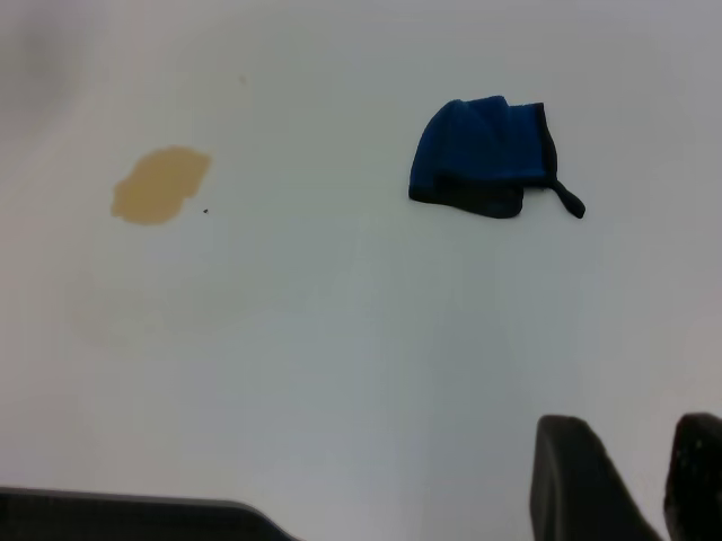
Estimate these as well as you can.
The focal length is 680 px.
So how much further back is the thin strap at pixel (568, 201) than the spot at pixel (164, 426), then, in inches? Round it. Leave out the unit.
Answer:
4
So how much further back is the spot at pixel (463, 211) than the spot at pixel (34, 398), then, in inches? Round it. Leave out the unit.
Answer:
3
So how much further back is the spot at pixel (243, 23) than the spot at pixel (641, 302), then, in inches? Round it. Leave out the unit.
Answer:
8
